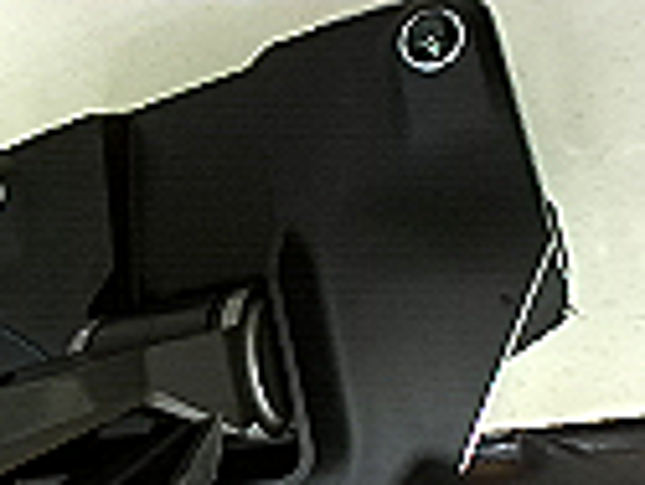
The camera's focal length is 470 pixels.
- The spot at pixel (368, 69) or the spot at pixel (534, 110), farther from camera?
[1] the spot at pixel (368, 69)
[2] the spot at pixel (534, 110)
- [2]
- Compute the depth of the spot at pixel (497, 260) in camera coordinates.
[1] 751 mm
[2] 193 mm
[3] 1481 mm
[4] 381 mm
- [4]
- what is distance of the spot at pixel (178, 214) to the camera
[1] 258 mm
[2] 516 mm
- [2]
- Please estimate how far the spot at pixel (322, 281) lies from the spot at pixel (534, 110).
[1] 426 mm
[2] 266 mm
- [1]
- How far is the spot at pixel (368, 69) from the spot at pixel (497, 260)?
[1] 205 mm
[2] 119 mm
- [1]
